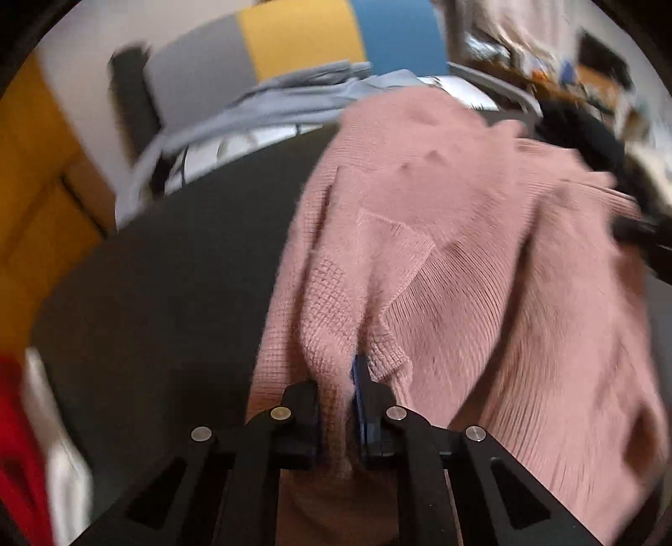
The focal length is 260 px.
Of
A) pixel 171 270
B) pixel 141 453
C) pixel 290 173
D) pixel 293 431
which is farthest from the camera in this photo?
pixel 290 173

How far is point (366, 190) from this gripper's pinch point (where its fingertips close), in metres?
0.104

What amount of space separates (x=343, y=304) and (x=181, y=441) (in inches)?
6.23

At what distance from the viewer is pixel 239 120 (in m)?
0.564

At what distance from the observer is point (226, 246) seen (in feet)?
0.747

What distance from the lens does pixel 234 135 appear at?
0.569 metres

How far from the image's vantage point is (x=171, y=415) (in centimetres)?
15.1

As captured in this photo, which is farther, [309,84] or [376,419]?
[309,84]

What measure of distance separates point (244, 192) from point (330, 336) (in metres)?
0.242

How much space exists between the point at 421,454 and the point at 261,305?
6.24 inches

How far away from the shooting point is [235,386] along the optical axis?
6.23 inches

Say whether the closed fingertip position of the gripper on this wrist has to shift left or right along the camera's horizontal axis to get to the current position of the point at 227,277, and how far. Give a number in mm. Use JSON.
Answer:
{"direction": "left", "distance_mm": 91}

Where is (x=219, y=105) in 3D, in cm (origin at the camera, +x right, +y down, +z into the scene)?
(-39.3, -64.7, 64.4)

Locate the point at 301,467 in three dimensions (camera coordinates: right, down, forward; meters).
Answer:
(-0.009, 0.049, 0.060)

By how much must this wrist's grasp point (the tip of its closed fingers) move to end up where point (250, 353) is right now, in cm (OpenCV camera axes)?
(-5.8, 0.6, 4.0)

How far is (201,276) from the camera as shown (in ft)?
0.702

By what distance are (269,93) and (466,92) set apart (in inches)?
25.56

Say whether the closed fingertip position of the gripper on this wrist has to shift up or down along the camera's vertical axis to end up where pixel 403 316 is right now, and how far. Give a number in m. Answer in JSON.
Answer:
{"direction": "up", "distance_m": 0.025}

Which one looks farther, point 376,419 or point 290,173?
point 290,173

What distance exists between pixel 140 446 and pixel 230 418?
97mm

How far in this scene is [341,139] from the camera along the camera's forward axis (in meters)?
0.174

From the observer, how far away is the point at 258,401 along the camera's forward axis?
9.5 cm

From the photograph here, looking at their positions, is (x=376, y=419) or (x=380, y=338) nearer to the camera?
(x=376, y=419)

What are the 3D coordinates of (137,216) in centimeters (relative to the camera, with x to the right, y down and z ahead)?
(-30.8, -12.0, 30.3)

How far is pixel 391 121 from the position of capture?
182mm

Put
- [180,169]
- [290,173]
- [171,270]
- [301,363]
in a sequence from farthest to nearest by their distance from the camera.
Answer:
[180,169], [290,173], [171,270], [301,363]

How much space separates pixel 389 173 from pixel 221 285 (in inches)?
6.26
